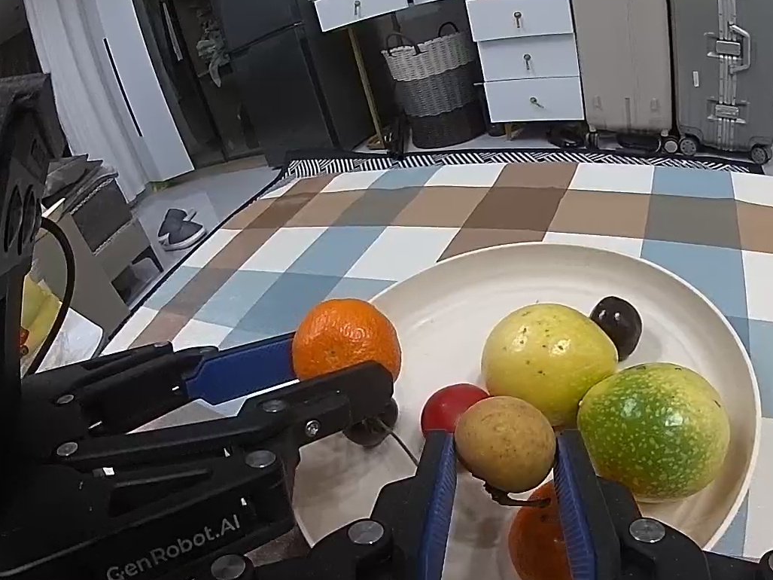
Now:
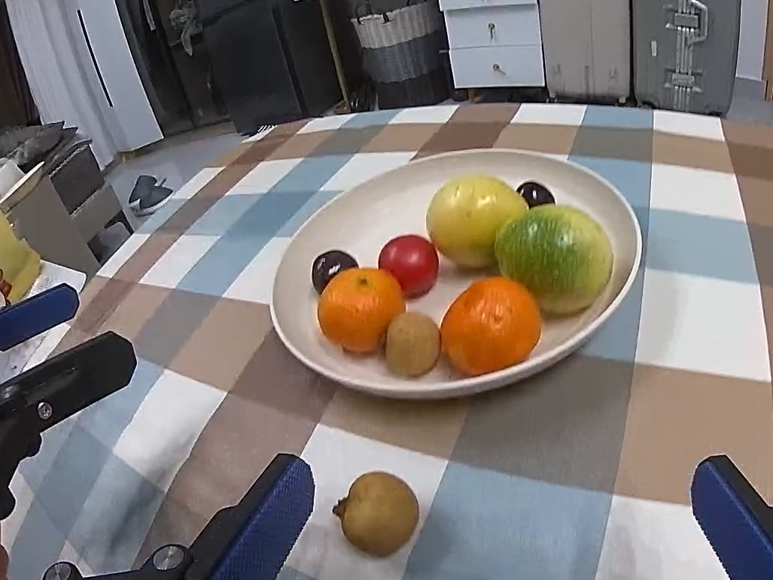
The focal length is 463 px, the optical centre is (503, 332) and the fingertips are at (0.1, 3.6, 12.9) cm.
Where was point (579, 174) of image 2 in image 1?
[667, 281]
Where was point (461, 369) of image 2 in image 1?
out of view
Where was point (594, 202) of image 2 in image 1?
[689, 323]
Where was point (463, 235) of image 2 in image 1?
[533, 394]
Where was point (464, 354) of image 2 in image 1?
out of view
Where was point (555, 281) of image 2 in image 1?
[662, 474]
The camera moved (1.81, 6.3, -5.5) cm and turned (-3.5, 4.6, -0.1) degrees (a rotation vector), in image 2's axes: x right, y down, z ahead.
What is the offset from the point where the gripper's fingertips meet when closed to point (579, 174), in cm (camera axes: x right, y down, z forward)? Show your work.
In image 1: (667, 281)
Lens distortion: too large to triangulate
Depth ≈ 28.2 cm
Right of the camera ≈ 4.9 cm
Down from the camera ≈ -10.1 cm
From the fingertips = (right, down, depth) - fingertips = (4.9, -10.1, 28.2) - (0.1, 3.6, 12.9) = (4.8, -13.7, 15.3) cm
Is that point where the fingertips would close? no
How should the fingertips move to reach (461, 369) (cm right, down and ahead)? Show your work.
In image 1: out of view, so can't triangulate
Depth ≈ 20.0 cm
Right of the camera = (x - centre x) · depth / focal length = (461 - 503) · 20.0 / 463 = -1.8 cm
Down from the camera = (y - centre y) · depth / focal length = (369 - 332) · 20.0 / 463 = 1.6 cm
From the fingertips = (right, down, depth) - fingertips = (-1.8, 1.6, 20.0) - (0.1, 3.6, 12.9) = (-1.9, -2.0, 7.1) cm
Is that point where the fingertips would close? no
